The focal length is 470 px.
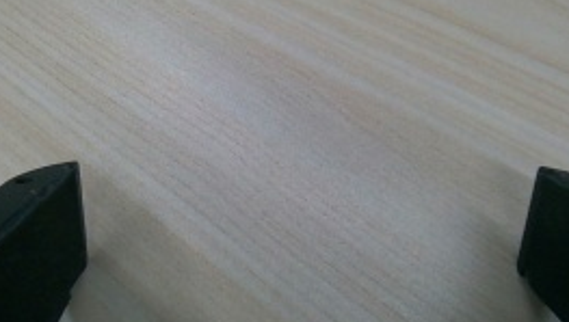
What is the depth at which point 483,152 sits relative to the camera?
115 mm

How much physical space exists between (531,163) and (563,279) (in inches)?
1.64

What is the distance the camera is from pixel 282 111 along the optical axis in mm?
116

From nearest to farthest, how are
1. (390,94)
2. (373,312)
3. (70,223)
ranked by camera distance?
1. (70,223)
2. (373,312)
3. (390,94)

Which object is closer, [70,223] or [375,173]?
[70,223]

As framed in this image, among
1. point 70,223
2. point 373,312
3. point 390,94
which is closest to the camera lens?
point 70,223

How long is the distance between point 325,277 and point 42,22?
101 mm

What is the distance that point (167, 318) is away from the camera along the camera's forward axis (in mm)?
95

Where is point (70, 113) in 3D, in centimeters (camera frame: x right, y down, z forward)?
(-5.3, -1.2, 11.3)

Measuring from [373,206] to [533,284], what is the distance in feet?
0.115

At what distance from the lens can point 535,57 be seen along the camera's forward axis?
0.420 feet

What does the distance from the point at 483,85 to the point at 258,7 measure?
6.3 centimetres

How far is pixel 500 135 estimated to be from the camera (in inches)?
4.61

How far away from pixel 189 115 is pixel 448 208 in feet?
0.211

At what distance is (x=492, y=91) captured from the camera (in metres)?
0.122

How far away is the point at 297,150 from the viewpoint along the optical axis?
0.367ft

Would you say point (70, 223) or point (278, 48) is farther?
point (278, 48)

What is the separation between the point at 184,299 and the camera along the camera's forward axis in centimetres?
9.6

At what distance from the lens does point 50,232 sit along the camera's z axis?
0.216ft

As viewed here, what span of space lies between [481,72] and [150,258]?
0.094 meters

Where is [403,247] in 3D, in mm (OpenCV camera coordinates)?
(25, 19, 104)

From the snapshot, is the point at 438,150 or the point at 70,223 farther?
the point at 438,150

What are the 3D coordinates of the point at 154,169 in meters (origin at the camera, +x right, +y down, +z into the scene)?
(-0.030, 0.002, 0.108)
